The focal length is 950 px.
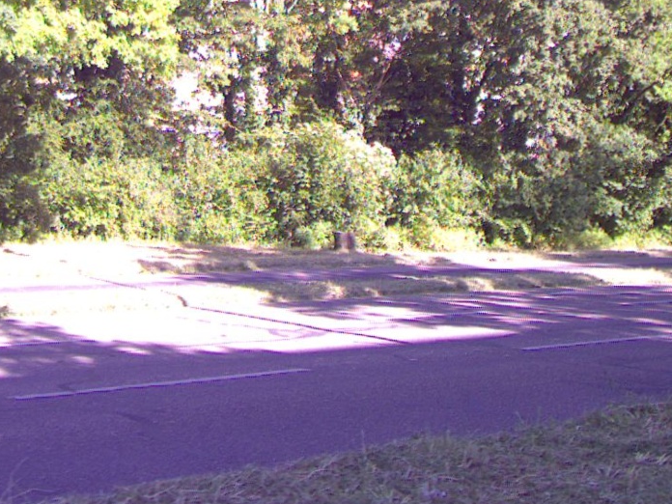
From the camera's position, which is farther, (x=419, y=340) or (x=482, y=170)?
(x=482, y=170)

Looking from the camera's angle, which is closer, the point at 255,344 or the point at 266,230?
the point at 255,344

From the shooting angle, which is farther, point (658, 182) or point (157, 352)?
point (658, 182)

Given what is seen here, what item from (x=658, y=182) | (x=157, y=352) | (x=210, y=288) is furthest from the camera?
(x=658, y=182)

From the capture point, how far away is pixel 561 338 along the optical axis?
1137cm

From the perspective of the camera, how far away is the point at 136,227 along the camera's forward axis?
1105 inches

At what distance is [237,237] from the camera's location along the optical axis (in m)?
27.2

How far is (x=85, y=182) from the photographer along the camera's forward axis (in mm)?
26181

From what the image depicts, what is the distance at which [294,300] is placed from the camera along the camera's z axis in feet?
48.5

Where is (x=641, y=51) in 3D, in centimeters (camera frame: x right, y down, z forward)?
(898, -587, 3081)

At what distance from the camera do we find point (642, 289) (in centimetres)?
1852

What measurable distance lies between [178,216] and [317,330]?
1806cm

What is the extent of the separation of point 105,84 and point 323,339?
70.7 ft

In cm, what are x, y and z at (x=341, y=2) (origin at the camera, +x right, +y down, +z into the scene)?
(17, -937, 3752)

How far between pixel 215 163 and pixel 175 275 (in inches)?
503

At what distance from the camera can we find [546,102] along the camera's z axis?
100 feet

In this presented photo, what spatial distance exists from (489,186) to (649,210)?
305 inches

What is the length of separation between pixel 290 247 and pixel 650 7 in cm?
1531

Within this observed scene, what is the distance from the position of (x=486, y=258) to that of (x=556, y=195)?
775cm

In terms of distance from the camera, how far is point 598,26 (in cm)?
3584

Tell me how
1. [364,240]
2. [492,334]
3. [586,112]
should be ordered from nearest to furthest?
[492,334]
[364,240]
[586,112]

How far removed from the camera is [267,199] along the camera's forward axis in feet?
95.2

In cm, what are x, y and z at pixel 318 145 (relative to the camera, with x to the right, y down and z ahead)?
(-58, -298, 2806)
